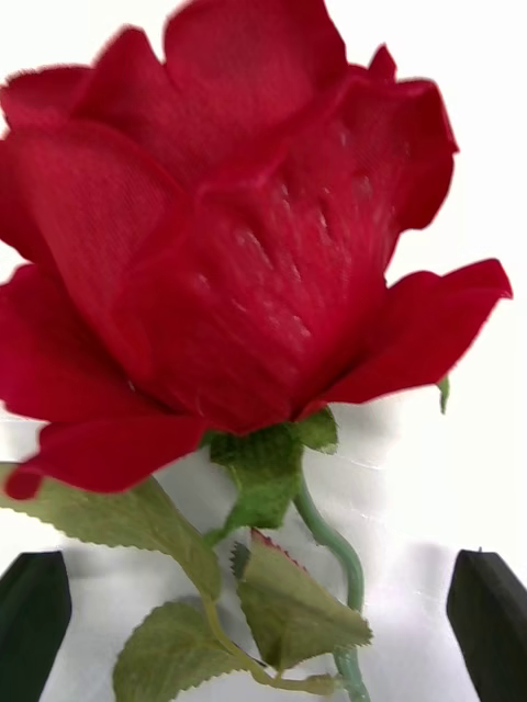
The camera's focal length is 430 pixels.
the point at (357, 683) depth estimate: 12.6 centimeters.
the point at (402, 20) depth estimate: 11.4 centimeters.
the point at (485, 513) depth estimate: 12.8 centimeters.
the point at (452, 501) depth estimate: 12.6 centimeters.
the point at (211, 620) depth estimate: 10.7 centimeters.
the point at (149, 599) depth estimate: 11.6 centimeters.
